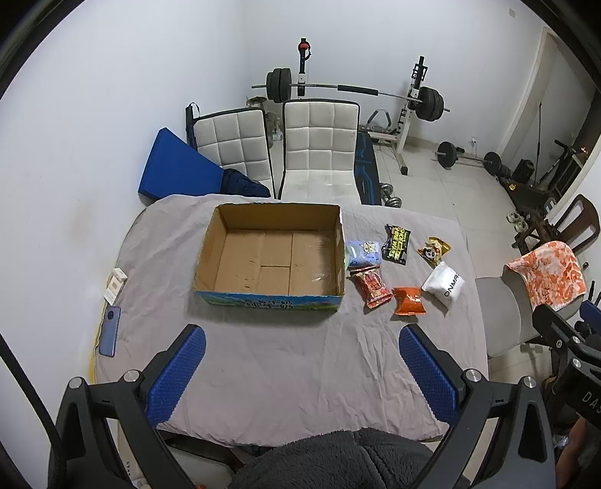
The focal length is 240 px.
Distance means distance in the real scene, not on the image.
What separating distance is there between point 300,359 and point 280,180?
3.543ft

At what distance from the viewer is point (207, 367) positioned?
1.540ft

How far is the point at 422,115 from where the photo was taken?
1660mm

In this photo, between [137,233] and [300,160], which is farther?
[300,160]

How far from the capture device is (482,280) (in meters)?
0.924

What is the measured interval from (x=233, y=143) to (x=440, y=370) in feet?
4.089

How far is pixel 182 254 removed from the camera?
2.094ft

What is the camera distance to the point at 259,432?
1.275 ft

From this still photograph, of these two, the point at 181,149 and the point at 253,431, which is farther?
the point at 181,149

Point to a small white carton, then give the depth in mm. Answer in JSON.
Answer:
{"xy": [116, 285], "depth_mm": 549}

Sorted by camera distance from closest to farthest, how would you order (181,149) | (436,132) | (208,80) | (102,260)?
(102,260) < (181,149) < (208,80) < (436,132)

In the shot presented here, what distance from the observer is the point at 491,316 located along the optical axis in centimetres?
81.1

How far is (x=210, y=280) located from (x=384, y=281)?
0.463 m

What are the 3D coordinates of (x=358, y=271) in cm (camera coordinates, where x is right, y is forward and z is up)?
(15.6, 61.2, -7.1)

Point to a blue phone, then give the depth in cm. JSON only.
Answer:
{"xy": [110, 331], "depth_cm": 49.0}

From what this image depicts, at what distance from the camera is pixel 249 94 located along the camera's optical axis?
72.12 inches

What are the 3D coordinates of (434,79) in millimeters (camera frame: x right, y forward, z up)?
(1296, 1581, 1641)

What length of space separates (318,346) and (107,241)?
0.718m

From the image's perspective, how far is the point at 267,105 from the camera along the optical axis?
193.3 cm

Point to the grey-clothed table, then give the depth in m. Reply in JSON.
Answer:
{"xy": [285, 360], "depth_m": 0.488}
